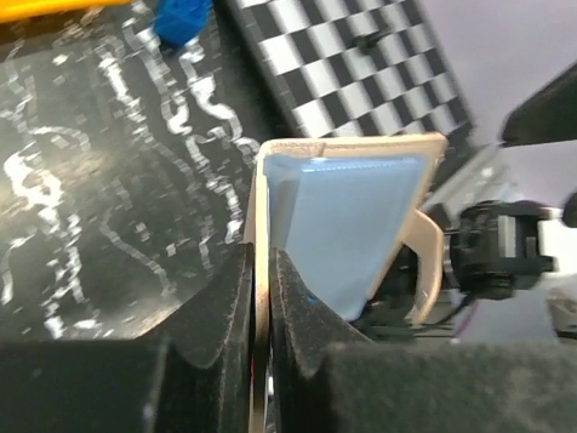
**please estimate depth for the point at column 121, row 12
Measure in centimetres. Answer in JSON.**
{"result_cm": 38.3}

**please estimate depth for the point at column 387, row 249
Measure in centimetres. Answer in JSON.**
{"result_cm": 21.4}

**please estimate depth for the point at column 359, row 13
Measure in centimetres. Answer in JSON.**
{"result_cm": 55.1}

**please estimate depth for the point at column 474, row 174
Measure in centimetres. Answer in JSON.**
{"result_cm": 68.5}

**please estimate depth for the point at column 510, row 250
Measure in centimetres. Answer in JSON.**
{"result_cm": 42.6}

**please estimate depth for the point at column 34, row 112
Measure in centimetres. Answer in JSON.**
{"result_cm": 32.6}

